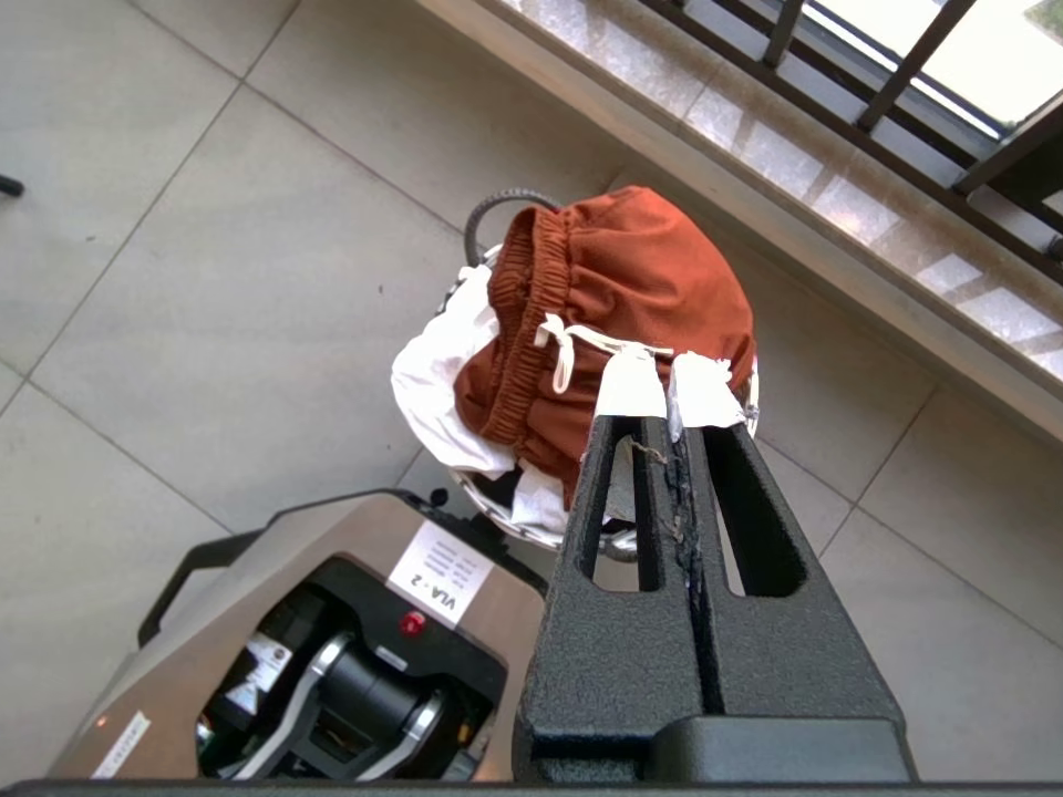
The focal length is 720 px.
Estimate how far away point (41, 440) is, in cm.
118.4
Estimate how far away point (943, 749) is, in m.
1.109
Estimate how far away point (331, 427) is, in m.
1.172
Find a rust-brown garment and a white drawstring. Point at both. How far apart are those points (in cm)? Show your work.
Rust-brown garment: pixel (611, 264), depth ≈ 68.2 cm
White drawstring: pixel (551, 328), depth ≈ 67.5 cm
Gap across the image ≈ 8.4 cm
Depth gap = 68.2 - 67.5 = 0.7 cm
Distance = √(gap across the image² + depth gap²) = √(8.4² + 0.7²) = 8.4 cm
